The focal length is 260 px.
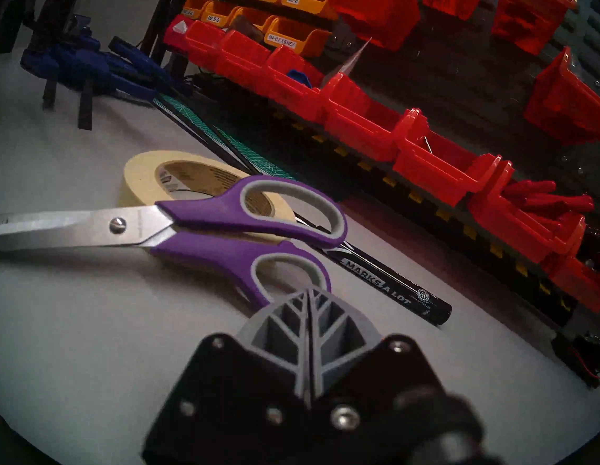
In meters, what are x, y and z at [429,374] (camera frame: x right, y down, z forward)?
(0.033, 0.037, 0.061)

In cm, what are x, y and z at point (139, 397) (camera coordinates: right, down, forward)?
(-5.2, 5.3, 7.3)

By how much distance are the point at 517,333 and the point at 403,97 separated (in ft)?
1.318

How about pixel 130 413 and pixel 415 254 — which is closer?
pixel 130 413

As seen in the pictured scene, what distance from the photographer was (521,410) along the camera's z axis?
0.481ft

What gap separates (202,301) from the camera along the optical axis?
119 mm

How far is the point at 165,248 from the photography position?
10.4 centimetres

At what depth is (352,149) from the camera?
55.3cm

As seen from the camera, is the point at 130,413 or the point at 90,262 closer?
the point at 130,413

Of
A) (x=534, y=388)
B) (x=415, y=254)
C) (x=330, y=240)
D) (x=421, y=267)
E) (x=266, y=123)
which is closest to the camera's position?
(x=330, y=240)

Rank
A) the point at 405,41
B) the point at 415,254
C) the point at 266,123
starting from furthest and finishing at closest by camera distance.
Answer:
1. the point at 266,123
2. the point at 405,41
3. the point at 415,254

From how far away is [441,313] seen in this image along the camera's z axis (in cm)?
19.4

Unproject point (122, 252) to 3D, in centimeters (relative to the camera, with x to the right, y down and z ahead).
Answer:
(-8.7, 1.0, 11.9)

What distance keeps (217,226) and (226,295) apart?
0.037m

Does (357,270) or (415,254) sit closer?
(357,270)

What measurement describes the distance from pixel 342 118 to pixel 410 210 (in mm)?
299

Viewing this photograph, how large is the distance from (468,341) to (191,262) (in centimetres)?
22.8

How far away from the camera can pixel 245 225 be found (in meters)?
0.122

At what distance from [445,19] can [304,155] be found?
1.222 feet

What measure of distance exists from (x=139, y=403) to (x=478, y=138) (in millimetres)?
503

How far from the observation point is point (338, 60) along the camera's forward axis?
453mm

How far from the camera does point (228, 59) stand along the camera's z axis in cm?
35.3

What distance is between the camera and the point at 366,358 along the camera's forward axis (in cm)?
6.9
